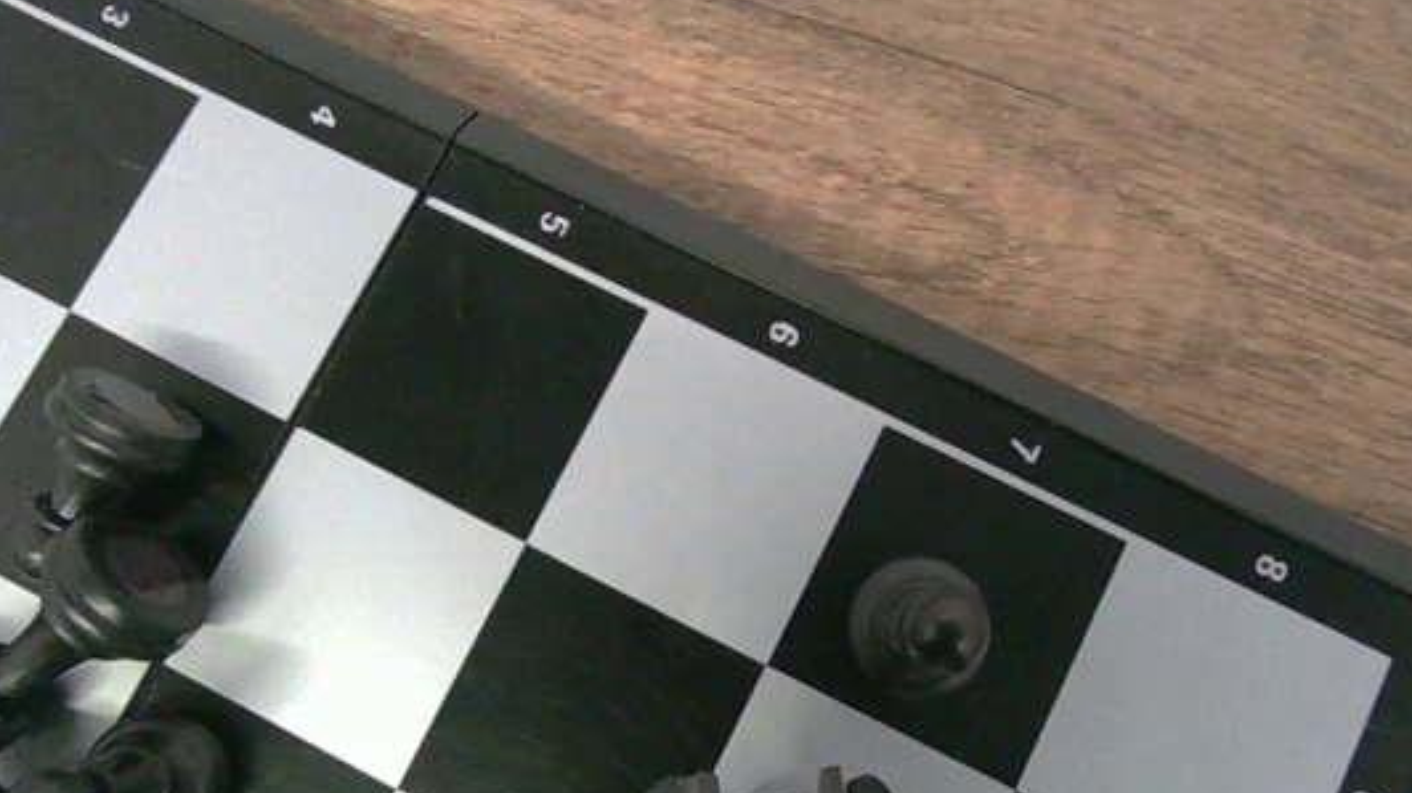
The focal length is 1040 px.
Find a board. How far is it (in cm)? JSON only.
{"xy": [569, 460], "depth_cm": 12.3}
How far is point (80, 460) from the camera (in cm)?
11.3
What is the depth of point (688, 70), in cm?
14.8
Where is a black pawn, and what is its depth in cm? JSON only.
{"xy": [922, 613], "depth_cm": 9.8}
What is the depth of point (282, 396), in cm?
12.5
